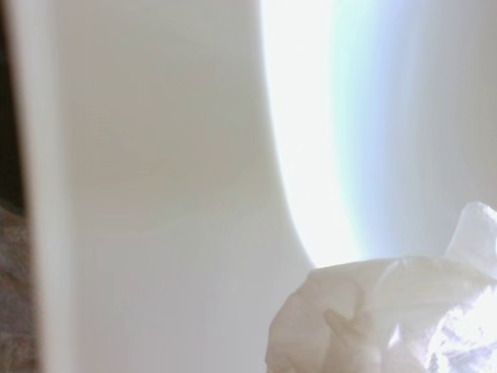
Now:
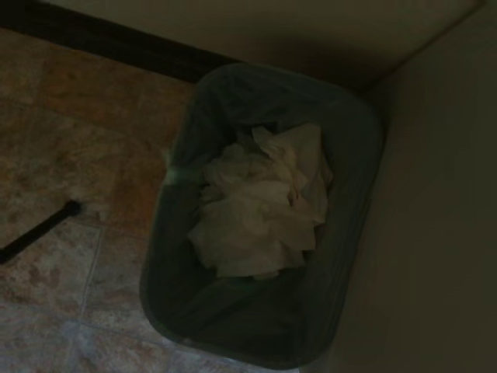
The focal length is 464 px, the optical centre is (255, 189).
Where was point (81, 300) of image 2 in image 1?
out of view
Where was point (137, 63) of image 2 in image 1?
out of view
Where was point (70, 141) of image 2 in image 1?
out of view
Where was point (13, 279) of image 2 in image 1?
out of view
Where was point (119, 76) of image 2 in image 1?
out of view
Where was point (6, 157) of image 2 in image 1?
out of view
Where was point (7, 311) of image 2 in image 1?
out of view
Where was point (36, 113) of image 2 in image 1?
out of view
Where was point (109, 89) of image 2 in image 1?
out of view
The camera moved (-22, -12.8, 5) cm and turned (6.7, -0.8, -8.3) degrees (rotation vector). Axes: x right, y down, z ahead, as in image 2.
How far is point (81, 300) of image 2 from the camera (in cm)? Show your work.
Match in image 1: out of view, so can't triangulate
Estimated depth ≈ 100.9 cm
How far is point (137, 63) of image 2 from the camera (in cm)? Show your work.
Match in image 1: out of view, so can't triangulate
Estimated depth ≈ 102.7 cm
